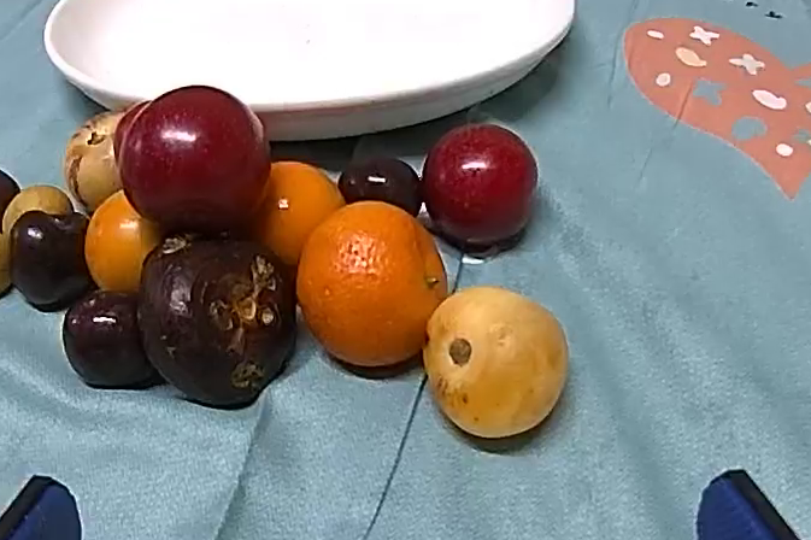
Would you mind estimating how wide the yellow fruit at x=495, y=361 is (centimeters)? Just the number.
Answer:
3.6
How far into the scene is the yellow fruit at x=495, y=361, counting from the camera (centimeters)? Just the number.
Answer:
17.5
